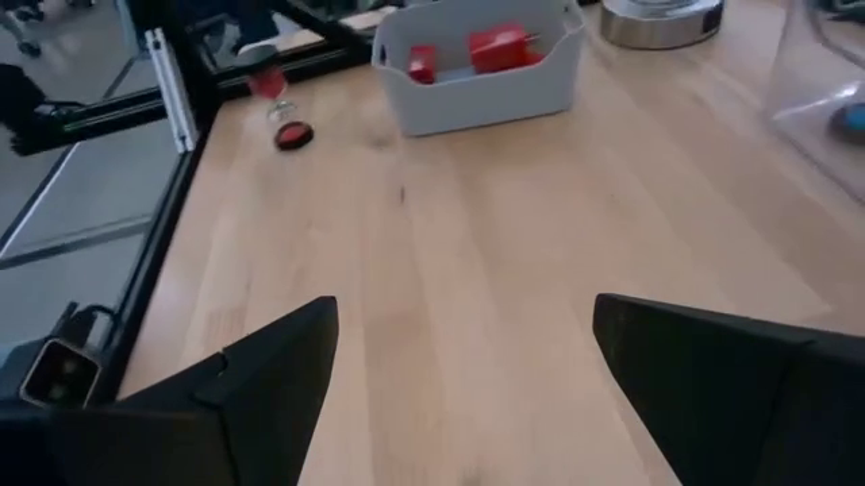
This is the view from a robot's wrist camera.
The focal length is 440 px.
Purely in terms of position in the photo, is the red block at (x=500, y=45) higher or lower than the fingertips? Higher.
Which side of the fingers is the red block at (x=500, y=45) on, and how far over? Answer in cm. Right by 5.7 cm.
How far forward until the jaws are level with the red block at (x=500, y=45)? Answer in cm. 37.2 cm.
